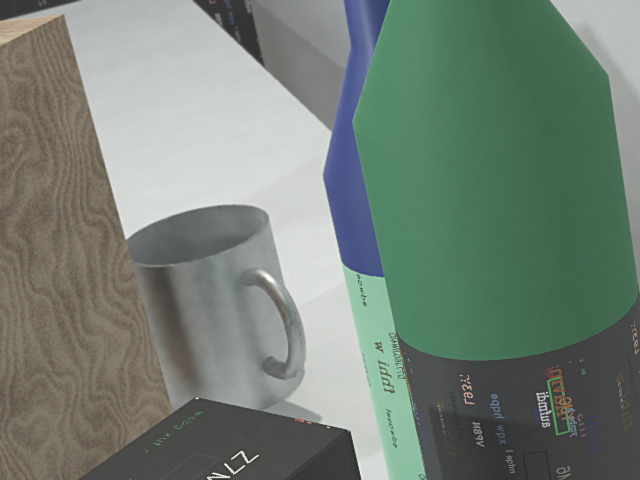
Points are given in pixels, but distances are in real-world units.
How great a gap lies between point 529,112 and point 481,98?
0.016 m

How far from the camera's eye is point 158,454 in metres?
0.463

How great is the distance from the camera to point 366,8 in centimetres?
57.8

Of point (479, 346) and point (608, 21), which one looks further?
point (608, 21)

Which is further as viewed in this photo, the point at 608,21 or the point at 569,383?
the point at 608,21

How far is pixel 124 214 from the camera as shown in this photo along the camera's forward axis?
121.2cm

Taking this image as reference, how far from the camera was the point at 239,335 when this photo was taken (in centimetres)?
82.7

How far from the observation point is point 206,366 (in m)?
0.831

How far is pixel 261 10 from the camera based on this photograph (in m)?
2.116

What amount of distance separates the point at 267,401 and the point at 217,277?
8.2 cm

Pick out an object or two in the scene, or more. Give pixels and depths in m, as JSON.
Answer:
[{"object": "mug", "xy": [219, 307], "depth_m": 0.819}]

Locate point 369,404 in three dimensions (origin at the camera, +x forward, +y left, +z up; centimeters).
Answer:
(82.5, -2.7, -9.0)

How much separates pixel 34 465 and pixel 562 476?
0.295 metres

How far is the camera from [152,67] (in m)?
1.658

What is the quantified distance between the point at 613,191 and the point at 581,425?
0.080 m

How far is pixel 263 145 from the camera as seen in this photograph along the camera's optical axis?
1307 millimetres

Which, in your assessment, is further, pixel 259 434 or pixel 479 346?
pixel 479 346

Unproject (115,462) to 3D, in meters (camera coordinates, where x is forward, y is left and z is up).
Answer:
(0.464, 0.063, -0.069)
